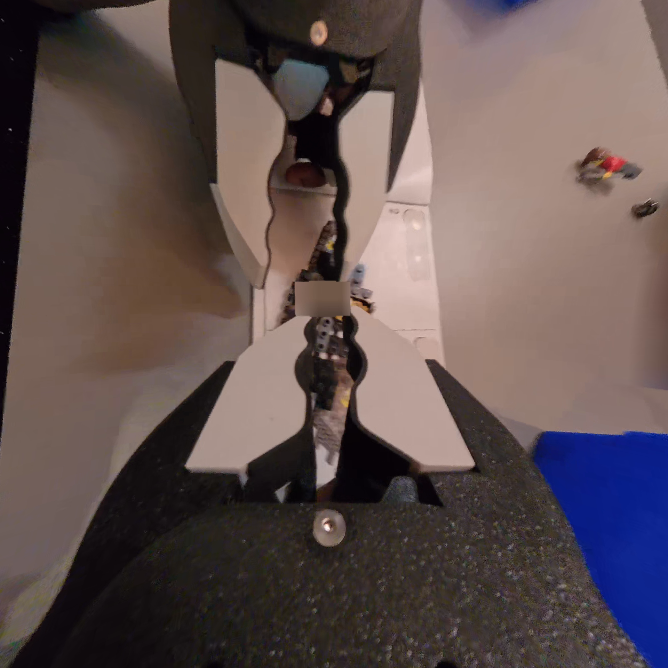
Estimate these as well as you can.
<question>Tell me how far into the scene the pale table seen at (542,289) sits, measured from the camera. Report lengths in inches. Digits only.</question>
<answer>8.8</answer>
<question>How far off is the spot at (375,488) from the spot at (246,360)? Report lengths in inches. Digits only.</question>
<answer>5.0</answer>
<question>the camera and the spot at (3,628) more than 4 inches apart? Write 1 for yes and 0 for no.</question>
<answer>1</answer>
<question>What is the distance between the camera and the spot at (246,360)? Report lengths in inches. Digits only.</question>
<answer>3.7</answer>
<question>What's the camera depth reading for the spot at (375,488)? Report lengths in inches. Digits only.</question>
<answer>6.8</answer>
